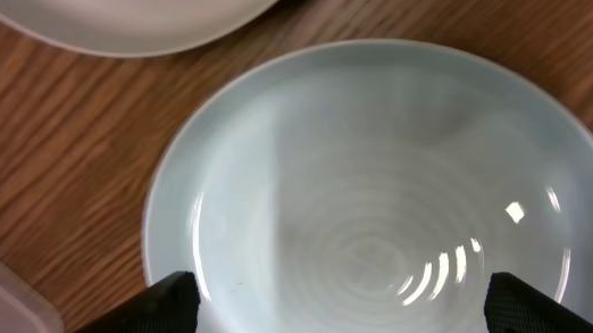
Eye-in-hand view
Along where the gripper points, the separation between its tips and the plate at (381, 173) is 6.2 cm.
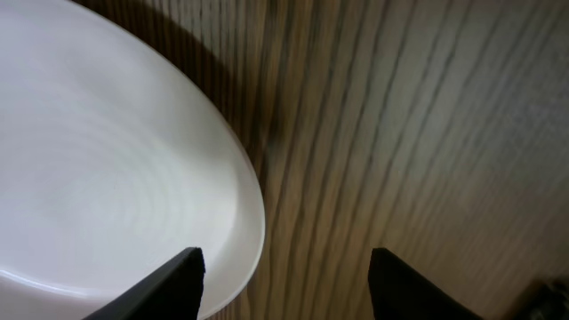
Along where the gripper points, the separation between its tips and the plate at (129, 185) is 5.2 cm.
